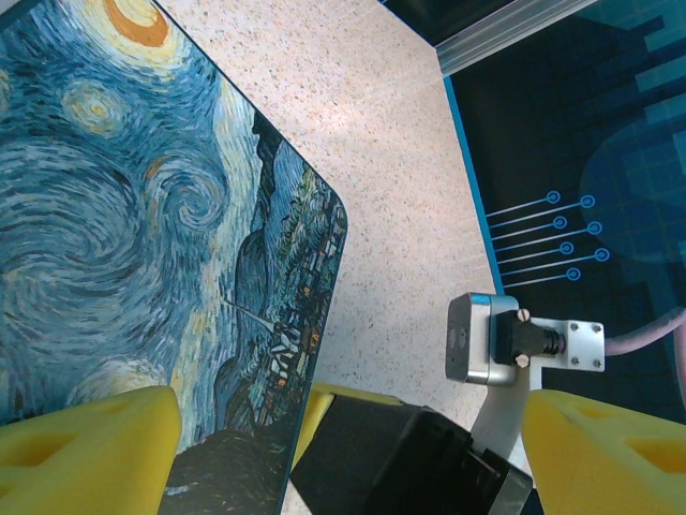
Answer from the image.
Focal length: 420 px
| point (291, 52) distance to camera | 319 millimetres |
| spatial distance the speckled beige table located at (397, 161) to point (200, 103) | 305 millimetres |
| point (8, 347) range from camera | 84 millimetres |
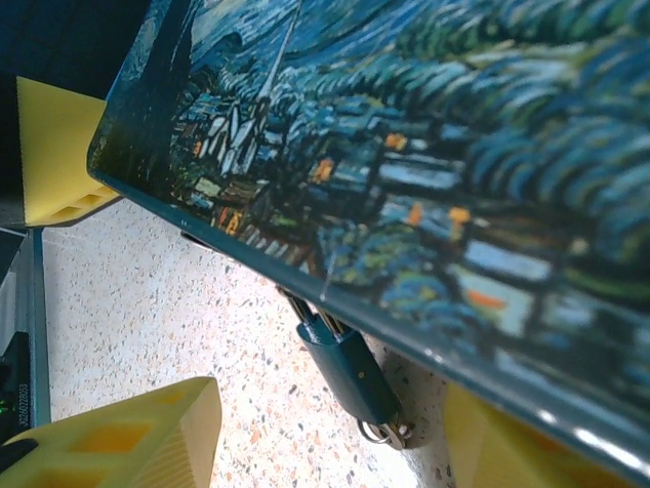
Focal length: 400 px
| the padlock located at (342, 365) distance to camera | 92 millimetres |
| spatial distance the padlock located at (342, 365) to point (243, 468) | 84 millimetres |
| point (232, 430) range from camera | 156 millimetres |
